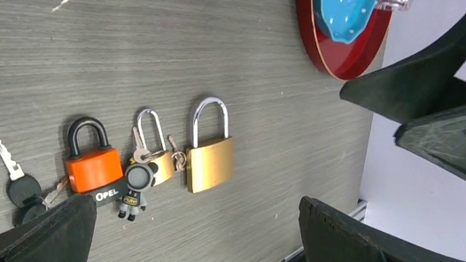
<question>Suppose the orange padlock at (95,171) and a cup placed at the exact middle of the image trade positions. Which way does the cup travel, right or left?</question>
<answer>left</answer>
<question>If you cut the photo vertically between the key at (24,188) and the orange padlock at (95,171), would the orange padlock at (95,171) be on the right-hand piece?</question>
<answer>yes</answer>
